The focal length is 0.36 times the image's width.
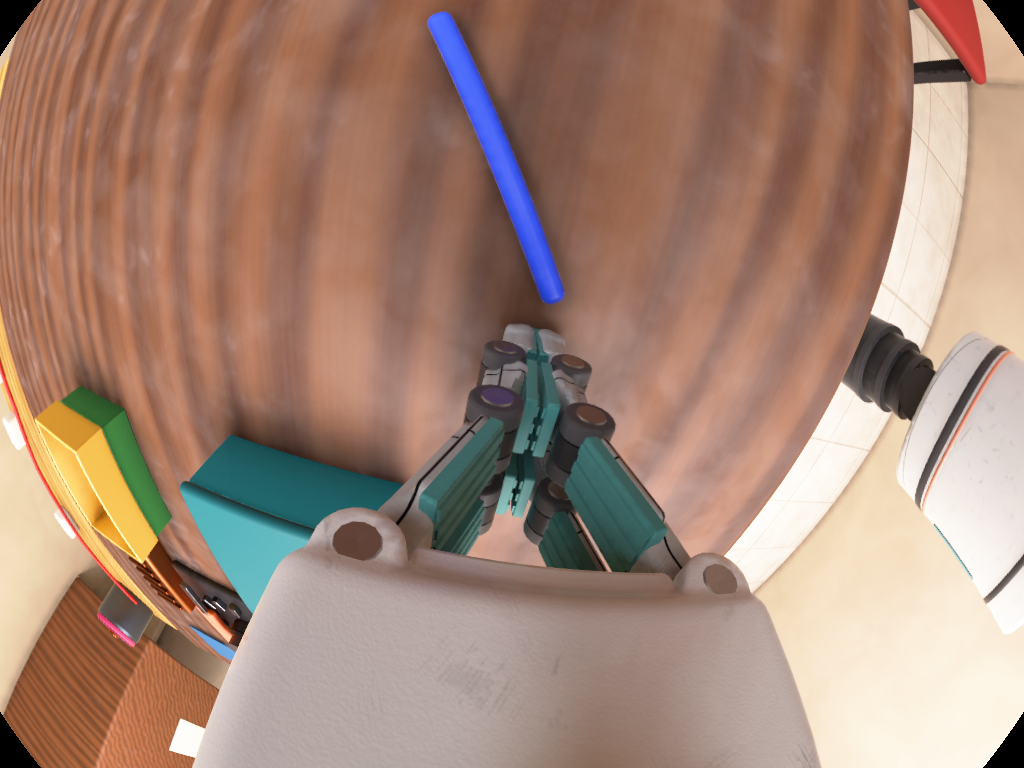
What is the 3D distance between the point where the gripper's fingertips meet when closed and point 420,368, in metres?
0.050

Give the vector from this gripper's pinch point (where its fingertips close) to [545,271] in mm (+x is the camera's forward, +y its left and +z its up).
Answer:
(-16, -8, 47)

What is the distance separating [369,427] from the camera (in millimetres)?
180

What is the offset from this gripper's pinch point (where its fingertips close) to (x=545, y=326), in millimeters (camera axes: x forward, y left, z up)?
(4, -9, 29)

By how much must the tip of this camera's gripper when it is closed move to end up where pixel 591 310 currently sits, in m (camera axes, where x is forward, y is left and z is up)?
(0.000, -0.029, 0.036)

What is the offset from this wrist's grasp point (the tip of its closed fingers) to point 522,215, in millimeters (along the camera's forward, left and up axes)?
(-26, 1, 66)

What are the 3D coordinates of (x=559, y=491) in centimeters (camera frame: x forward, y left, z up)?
(10.7, -1.4, -3.3)

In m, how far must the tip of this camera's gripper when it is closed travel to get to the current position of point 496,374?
0.035

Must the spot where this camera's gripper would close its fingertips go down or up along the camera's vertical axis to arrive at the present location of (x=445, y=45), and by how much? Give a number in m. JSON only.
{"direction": "up", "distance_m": 0.128}

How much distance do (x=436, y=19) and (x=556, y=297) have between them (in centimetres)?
12.2

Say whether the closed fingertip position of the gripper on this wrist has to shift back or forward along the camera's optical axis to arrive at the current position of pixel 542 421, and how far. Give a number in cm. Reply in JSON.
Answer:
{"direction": "back", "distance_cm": 4.7}

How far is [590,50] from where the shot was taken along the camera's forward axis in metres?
0.098

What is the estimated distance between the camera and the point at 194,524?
248mm

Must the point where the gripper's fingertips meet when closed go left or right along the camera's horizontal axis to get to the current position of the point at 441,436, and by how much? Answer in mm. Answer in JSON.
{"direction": "left", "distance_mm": 40}

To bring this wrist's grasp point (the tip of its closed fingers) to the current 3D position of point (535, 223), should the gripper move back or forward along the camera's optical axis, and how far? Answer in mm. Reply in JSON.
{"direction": "back", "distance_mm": 24}

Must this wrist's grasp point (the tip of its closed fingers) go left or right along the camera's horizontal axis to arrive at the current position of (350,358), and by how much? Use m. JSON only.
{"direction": "left", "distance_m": 0.081}

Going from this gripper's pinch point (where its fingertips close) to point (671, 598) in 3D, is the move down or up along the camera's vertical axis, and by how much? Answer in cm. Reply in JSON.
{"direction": "down", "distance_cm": 3.0}

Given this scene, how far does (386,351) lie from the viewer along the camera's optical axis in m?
0.160
